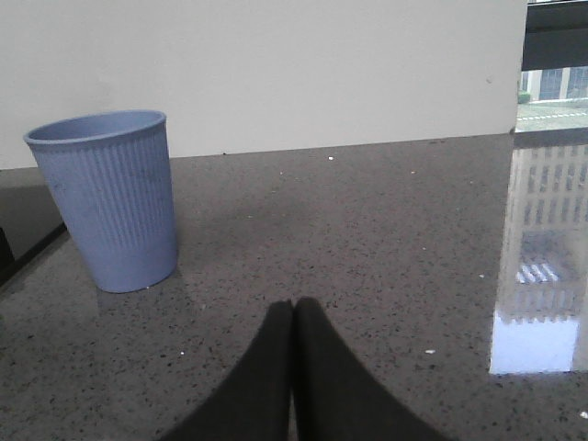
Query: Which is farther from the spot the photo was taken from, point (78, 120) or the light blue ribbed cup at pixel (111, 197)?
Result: point (78, 120)
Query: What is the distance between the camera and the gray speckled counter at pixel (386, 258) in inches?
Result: 12.1
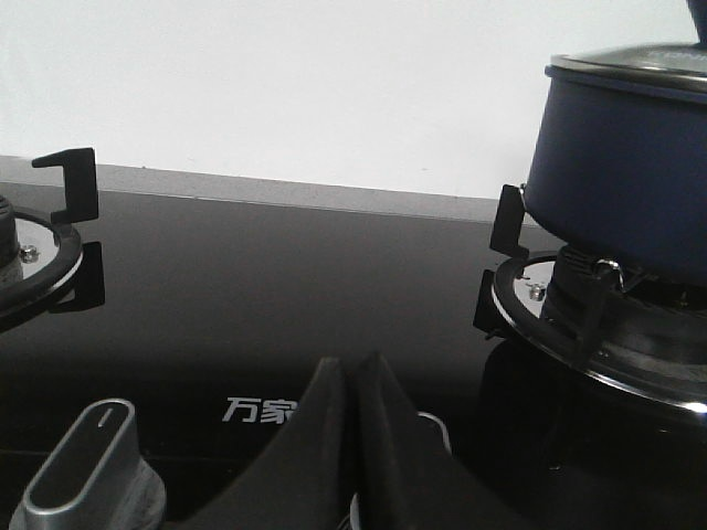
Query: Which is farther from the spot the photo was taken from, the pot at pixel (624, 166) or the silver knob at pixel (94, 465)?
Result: pot
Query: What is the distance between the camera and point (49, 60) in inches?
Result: 19.8
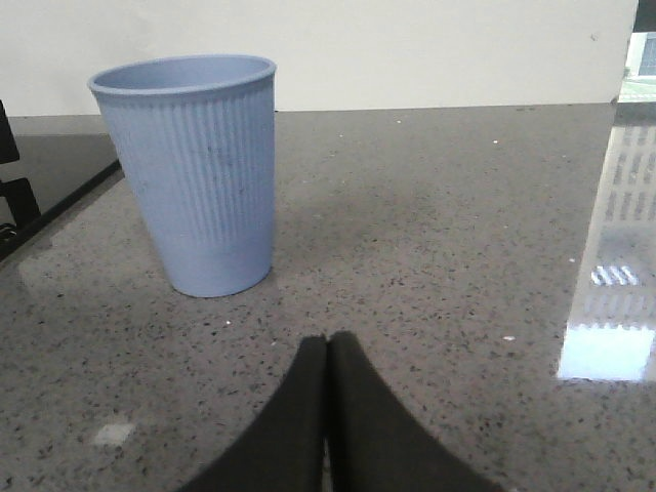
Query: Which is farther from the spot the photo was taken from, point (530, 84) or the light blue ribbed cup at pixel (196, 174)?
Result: point (530, 84)
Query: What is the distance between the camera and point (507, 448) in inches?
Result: 6.7
